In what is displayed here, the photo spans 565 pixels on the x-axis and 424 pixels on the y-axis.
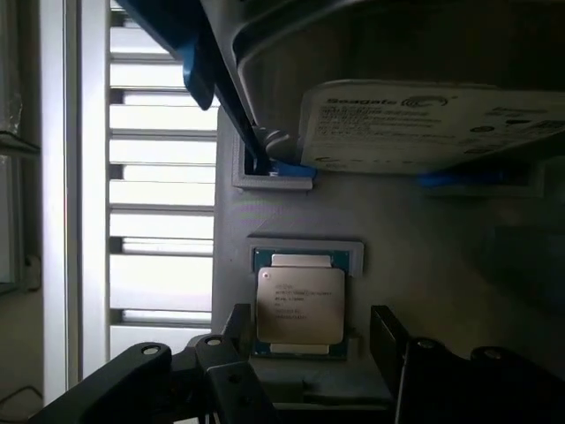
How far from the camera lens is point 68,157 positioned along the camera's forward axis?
187mm

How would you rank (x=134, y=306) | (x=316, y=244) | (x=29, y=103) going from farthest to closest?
1. (x=29, y=103)
2. (x=134, y=306)
3. (x=316, y=244)

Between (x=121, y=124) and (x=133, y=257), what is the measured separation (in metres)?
0.072

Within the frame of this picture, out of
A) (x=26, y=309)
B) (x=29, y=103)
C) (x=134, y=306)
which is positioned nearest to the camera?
(x=134, y=306)

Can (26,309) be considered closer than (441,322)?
No

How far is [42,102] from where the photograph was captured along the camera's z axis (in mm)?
184

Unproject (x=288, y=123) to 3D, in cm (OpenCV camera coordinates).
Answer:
(0.2, -2.2, 8.4)

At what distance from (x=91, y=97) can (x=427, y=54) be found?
0.623 ft

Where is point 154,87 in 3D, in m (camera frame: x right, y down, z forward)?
(-0.068, -0.069, 0.185)

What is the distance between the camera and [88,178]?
0.188 metres

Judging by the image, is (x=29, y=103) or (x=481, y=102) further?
(x=29, y=103)

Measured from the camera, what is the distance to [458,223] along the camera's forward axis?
0.176 meters

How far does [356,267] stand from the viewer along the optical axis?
0.554ft

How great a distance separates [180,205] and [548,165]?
0.191 metres

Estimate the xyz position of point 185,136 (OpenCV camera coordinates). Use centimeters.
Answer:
(-5.1, -4.3, 18.6)

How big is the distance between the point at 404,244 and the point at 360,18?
5.98 inches

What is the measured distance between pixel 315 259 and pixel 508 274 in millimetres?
95

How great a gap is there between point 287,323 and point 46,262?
0.136m

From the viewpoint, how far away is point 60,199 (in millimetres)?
187

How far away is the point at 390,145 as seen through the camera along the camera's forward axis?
10.3 centimetres

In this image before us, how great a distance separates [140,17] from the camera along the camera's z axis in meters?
0.041

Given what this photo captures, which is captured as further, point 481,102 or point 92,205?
point 92,205

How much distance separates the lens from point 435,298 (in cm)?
17.8
